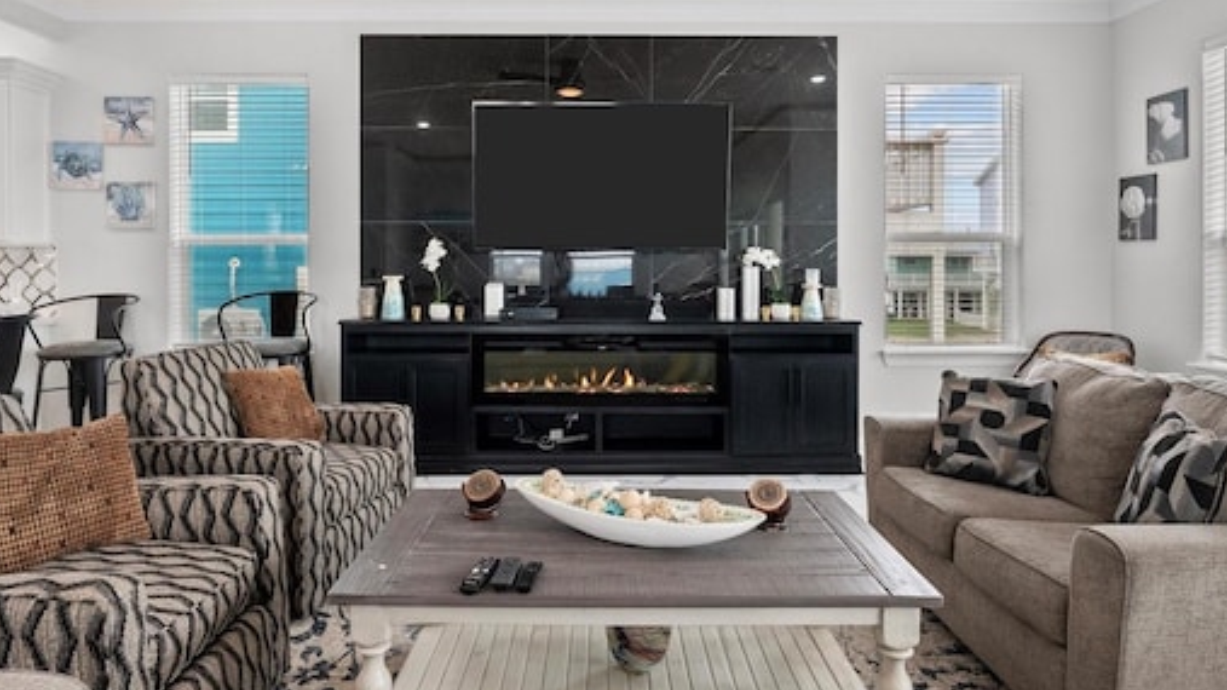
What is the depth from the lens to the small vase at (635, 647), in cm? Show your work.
Opposite edges: (607, 636), (672, 636)
Real size across the view ~ 16.1 cm
Size in pixels = 672 - 607 = 65 px
Focal length ~ 860 px
Depth = focal length * real size / size in pixels = 860 * 16.1 / 65 = 213.0 cm
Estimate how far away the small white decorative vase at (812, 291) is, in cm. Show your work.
Opposite edges: (812, 268), (812, 322)
Real size across the view ~ 32.1 cm
Size in pixels = 322 - 268 = 54 px
Depth = focal length * real size / size in pixels = 860 * 32.1 / 54 = 511.2 cm
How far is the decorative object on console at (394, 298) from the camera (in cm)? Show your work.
Opposite edges: (393, 275), (393, 321)
Real size across the view ~ 27.6 cm
Size in pixels = 321 - 275 = 46 px
Depth = focal length * real size / size in pixels = 860 * 27.6 / 46 = 516.0 cm
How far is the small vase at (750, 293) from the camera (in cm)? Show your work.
Opposite edges: (750, 265), (750, 322)
Real size across the view ~ 33.6 cm
Size in pixels = 322 - 265 = 57 px
Depth = focal length * real size / size in pixels = 860 * 33.6 / 57 = 506.9 cm
